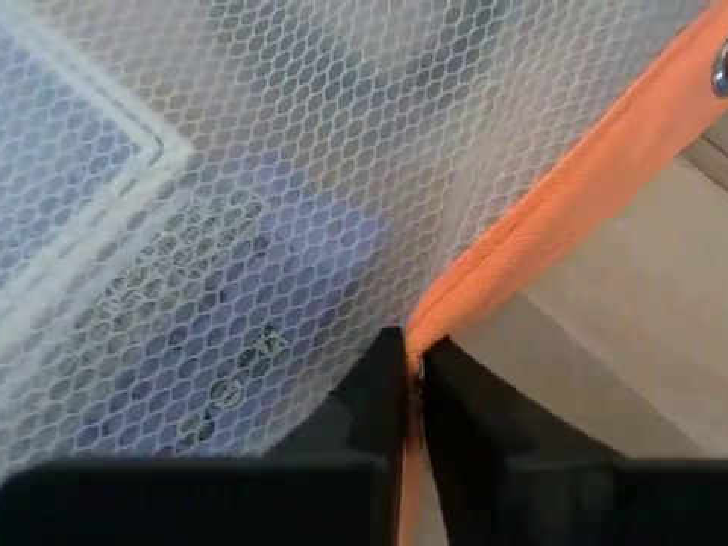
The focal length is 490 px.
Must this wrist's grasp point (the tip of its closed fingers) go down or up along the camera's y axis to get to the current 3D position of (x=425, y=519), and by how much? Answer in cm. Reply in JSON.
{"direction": "down", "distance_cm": 3.4}

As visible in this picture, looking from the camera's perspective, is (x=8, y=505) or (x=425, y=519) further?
(x=425, y=519)

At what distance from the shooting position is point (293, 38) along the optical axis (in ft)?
0.398

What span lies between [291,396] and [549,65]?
9.9 cm

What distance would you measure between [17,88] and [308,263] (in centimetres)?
8.1

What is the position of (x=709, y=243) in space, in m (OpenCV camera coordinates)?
(0.080, -0.007, 0.112)

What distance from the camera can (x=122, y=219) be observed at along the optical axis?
0.374ft

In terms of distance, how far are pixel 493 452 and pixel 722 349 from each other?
8.0 centimetres

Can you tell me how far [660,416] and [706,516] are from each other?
85 millimetres

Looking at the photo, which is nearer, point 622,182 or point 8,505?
point 8,505

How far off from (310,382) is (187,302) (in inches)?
1.33

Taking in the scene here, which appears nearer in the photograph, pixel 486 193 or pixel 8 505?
pixel 8 505

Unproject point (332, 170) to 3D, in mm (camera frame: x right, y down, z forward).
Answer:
(-7, -25, 120)

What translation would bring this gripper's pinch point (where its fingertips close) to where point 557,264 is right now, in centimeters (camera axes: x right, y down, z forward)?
(3.3, -2.1, 0.5)

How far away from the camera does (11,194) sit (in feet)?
0.377

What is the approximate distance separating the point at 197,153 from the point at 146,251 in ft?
0.085

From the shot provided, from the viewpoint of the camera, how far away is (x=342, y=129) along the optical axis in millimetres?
120

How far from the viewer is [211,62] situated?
12.0 cm

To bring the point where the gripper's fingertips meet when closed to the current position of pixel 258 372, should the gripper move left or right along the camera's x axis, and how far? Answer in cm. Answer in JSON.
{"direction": "left", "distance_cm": 3.6}

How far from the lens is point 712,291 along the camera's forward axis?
0.111 metres

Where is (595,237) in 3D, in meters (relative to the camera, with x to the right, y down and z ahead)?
(0.054, -0.008, 0.115)

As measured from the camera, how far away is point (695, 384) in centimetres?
10.8

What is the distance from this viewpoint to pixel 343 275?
0.116 m

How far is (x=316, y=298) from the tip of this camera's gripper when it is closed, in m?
0.027

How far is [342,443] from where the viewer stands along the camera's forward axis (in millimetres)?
60
